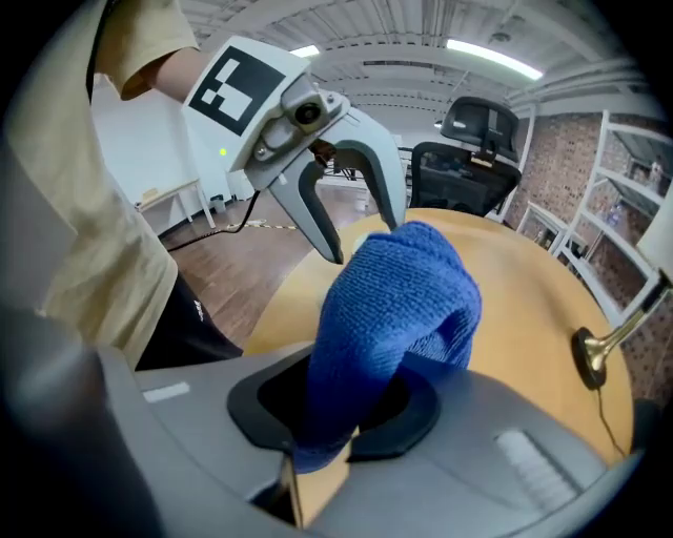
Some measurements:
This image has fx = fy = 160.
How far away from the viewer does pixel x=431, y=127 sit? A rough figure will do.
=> Around 293 cm.
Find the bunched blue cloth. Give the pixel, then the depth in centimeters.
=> x=395, y=314, 6 cm
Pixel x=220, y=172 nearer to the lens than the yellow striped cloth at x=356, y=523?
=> Yellow striped cloth not found.
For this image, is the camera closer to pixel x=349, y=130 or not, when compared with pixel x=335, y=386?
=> No.
